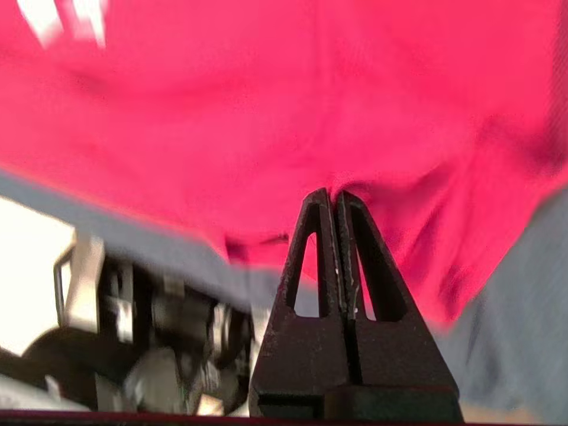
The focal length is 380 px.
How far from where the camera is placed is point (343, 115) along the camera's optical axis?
168 mm

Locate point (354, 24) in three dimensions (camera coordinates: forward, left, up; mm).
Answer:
(156, -29, 78)

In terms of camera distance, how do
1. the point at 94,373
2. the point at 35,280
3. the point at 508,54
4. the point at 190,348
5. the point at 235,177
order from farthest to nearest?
1. the point at 35,280
2. the point at 190,348
3. the point at 94,373
4. the point at 235,177
5. the point at 508,54

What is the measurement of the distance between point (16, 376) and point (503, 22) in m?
0.531

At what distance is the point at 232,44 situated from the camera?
174 mm

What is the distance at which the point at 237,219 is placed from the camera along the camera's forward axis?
196 millimetres

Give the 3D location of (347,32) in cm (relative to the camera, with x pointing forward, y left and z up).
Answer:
(15.6, -2.6, 7.5)

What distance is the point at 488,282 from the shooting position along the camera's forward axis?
0.588 feet

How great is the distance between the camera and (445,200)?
0.511ft

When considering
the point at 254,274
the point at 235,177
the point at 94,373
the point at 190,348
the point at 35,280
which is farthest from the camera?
the point at 35,280

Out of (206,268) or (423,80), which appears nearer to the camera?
(423,80)

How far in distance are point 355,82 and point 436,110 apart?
0.117 ft

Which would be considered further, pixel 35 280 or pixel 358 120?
pixel 35 280

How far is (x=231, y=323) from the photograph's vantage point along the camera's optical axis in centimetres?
73.3

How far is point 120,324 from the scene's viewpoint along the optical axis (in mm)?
797

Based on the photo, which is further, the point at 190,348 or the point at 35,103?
the point at 190,348

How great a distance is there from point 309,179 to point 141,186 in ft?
0.334

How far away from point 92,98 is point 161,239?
99mm

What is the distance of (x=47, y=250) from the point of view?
1.094 meters

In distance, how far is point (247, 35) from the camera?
0.565 feet

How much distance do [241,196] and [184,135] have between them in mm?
44

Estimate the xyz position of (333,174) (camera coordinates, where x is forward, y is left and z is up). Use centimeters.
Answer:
(17.3, -2.2, 1.8)

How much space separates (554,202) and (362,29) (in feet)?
0.365
